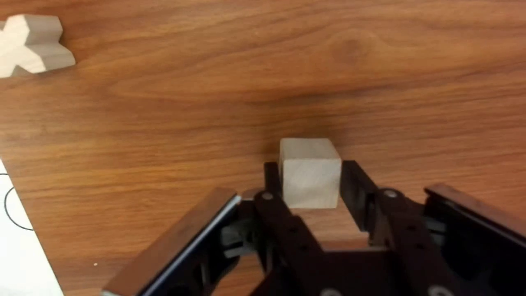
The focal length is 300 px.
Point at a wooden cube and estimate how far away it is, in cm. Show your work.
Location: (312, 183)
Edges: (279, 173), (340, 174)
Size in pixels = √((340 − 279)² + (174 − 173)²) = 61 px
True size ≈ 3.0 cm
Depth = focal length × true size / size in pixels = 300 × 3.0 / 61 = 14.8 cm
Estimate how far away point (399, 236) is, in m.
0.095
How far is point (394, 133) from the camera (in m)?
0.172
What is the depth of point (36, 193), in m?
0.190
